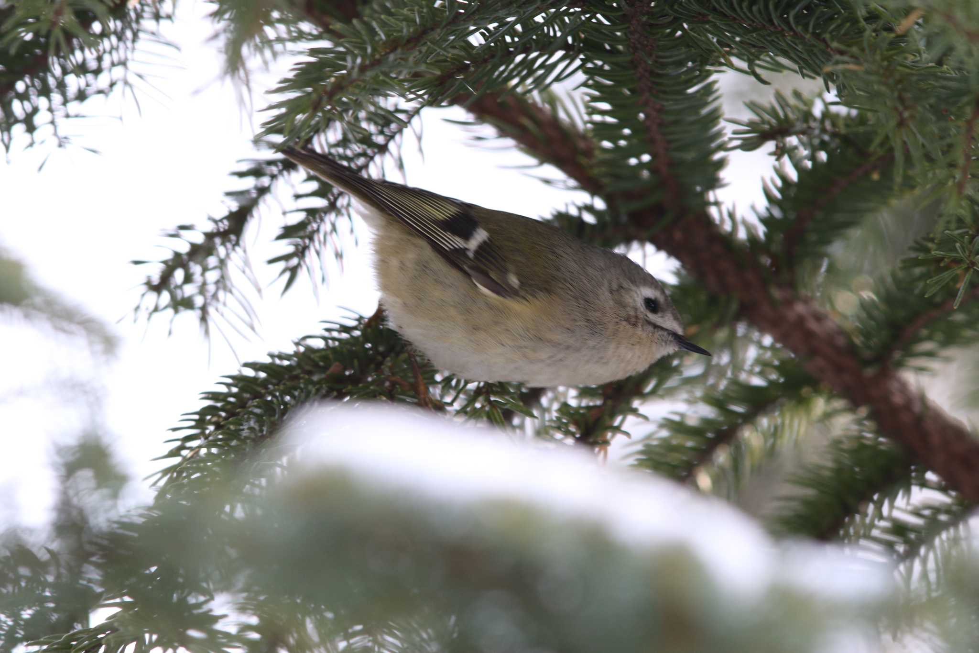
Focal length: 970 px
Between the spot at (496, 0) and the small bird, the one that lies farther from the camera is the small bird.
In this image, the depth of the spot at (578, 260) is roughly 19.4 cm.
Of the spot at (785, 206) and the spot at (125, 43), the more remote from the camera is the spot at (785, 206).
The distance from the small bird at (505, 288) to the spot at (125, 43) is 8.0 cm.
